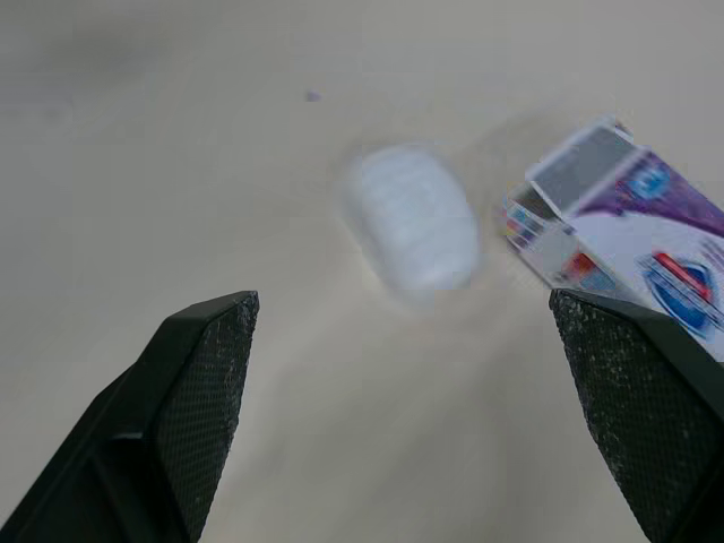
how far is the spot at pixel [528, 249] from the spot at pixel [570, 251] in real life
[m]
0.017
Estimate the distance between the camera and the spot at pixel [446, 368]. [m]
0.182
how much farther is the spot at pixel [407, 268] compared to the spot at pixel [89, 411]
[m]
0.130
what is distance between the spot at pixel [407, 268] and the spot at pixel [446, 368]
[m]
0.044
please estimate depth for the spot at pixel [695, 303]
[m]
0.163
